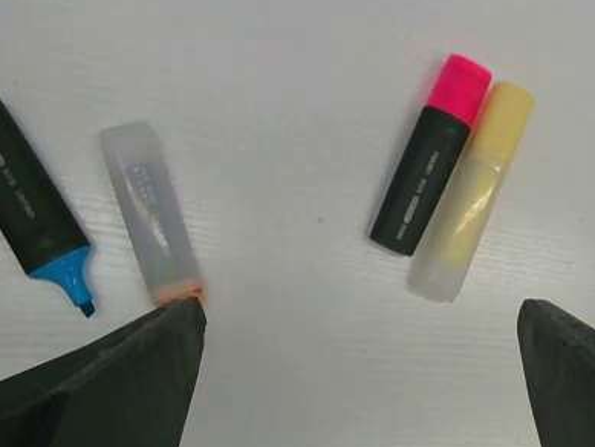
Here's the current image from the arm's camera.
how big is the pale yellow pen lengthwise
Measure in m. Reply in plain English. My estimate is 0.118 m.
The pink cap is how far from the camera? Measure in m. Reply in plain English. About 0.302 m.
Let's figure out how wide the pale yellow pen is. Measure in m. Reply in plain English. Probably around 0.023 m.
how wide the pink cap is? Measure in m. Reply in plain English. About 0.025 m across.
